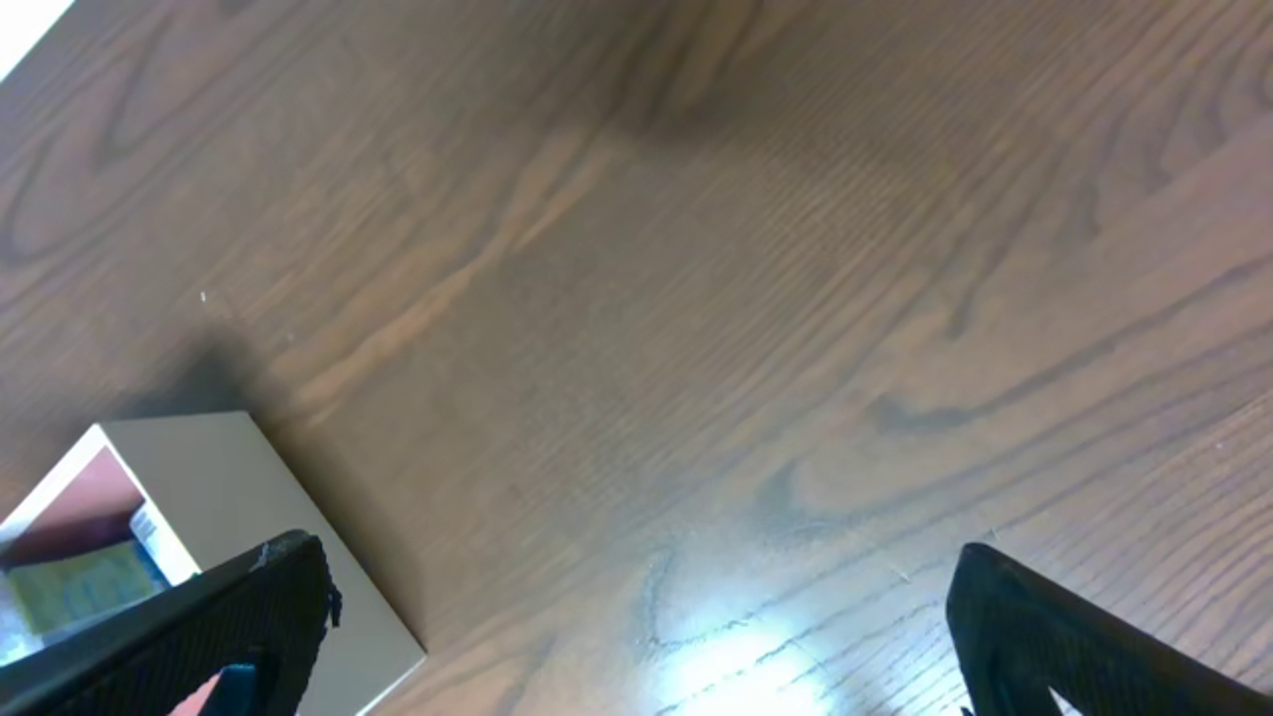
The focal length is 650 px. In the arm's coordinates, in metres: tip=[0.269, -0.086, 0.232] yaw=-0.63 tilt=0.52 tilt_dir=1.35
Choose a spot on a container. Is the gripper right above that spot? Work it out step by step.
Container: at (219, 496)
Going straight down, the gripper lands at: (739, 445)
Gap right in the image ≈ -0.264 m
Gap up in the image ≈ -0.029 m
Image right, in the arm's axes = (cos(yaw), sin(yaw)) = (cos(-0.63), sin(-0.63)) = (0.808, -0.589)
Image up, in the arm's axes = (-sin(yaw), cos(yaw)) = (0.589, 0.808)
Move = gap right · image right + gap up · image up = -0.264 · (0.808, -0.589) + (-0.029) · (0.589, 0.808) = (-0.230, 0.132) m
New position = tip + move = (0.269, -0.086) + (-0.230, 0.132) = (0.039, 0.046) m
Distance to move = √((-0.230)² + 0.132²) = 0.265 m
Lined up (within 0.02 m)? 0.265 ≥ 0.02, so no
